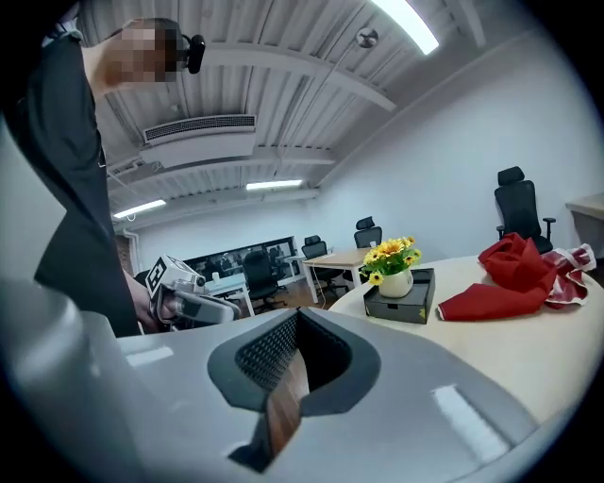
How much distance separates the camera from the spot at pixel (215,243)? No need to be exact.
Approximately 11 feet.
Please estimate how far the spot at pixel (243,184) lies from the spot at pixel (293,241). No need to be exact.
Approximately 7 feet.
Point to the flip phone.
No flip phone visible.
